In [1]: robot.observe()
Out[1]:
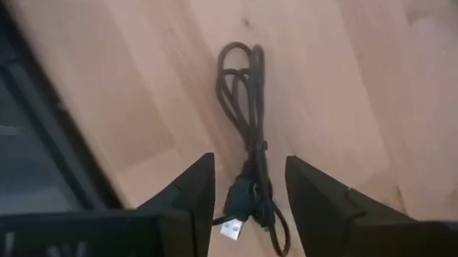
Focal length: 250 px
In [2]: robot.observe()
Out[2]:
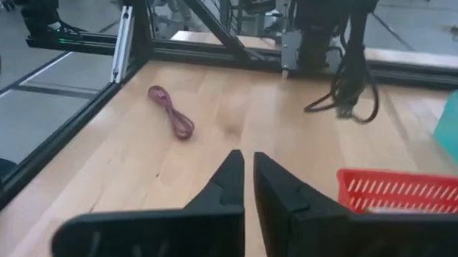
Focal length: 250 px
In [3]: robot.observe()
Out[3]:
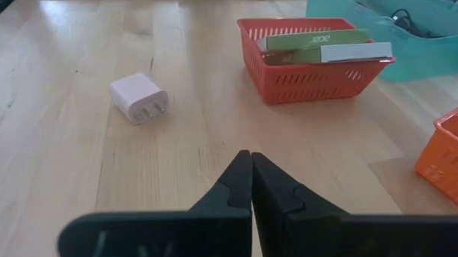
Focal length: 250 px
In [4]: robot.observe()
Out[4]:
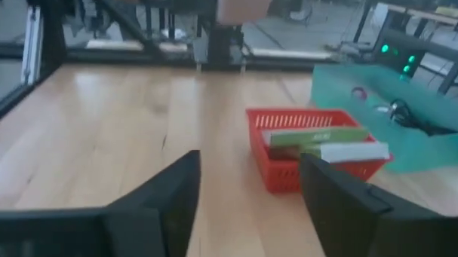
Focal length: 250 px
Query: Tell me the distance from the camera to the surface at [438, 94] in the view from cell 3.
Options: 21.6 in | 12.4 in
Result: 12.4 in
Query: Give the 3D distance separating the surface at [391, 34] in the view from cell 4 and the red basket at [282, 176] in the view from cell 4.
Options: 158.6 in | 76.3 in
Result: 158.6 in
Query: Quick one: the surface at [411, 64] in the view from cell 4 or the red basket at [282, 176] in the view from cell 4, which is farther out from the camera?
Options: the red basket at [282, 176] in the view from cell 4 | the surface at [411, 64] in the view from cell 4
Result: the surface at [411, 64] in the view from cell 4
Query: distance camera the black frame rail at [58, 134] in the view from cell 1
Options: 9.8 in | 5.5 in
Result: 5.5 in
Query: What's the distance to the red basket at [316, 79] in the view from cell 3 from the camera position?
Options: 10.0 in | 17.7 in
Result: 10.0 in
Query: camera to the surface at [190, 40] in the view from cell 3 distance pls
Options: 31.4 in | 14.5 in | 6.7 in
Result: 14.5 in
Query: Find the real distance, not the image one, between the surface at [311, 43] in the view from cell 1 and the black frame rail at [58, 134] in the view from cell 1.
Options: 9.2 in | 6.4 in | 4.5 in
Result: 6.4 in
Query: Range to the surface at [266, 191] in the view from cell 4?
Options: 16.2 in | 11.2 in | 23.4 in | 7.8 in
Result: 11.2 in
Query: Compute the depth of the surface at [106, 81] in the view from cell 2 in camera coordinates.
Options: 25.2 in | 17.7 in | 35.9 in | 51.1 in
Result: 17.7 in
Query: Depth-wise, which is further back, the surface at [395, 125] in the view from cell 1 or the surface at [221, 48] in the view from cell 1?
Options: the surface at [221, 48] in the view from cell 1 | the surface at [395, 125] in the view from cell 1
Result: the surface at [395, 125] in the view from cell 1
